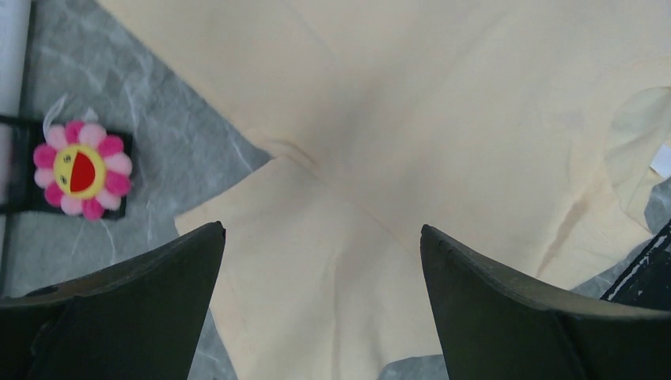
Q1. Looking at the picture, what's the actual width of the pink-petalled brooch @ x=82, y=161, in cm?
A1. Approximately 7.0 cm.

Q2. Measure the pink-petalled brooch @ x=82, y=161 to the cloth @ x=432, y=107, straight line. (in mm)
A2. Approximately 265 mm.

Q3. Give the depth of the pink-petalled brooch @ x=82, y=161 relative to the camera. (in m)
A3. Approximately 0.243 m.

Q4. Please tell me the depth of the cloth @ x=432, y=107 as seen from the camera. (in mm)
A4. Approximately 272 mm.

